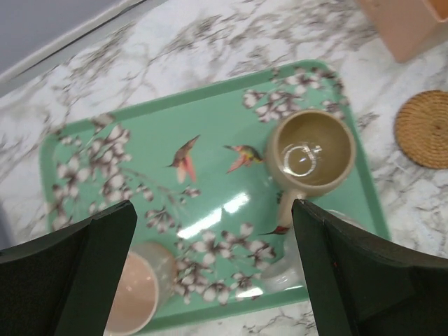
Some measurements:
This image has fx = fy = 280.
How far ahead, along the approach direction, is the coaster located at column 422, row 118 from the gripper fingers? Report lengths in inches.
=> The coaster located at column 422, row 118: 8.1 inches.
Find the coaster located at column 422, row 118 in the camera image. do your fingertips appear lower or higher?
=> In the camera image, the fingertips appear lower than the coaster located at column 422, row 118.
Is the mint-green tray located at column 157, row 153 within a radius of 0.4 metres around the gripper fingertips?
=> Yes.
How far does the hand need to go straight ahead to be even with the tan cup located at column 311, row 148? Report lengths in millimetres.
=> The tan cup located at column 311, row 148 is 173 millimetres ahead.
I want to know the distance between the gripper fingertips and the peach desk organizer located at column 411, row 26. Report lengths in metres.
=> 0.357 metres.
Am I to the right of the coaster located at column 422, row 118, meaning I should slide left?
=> No.
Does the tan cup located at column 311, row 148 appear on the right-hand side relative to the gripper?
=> Yes.
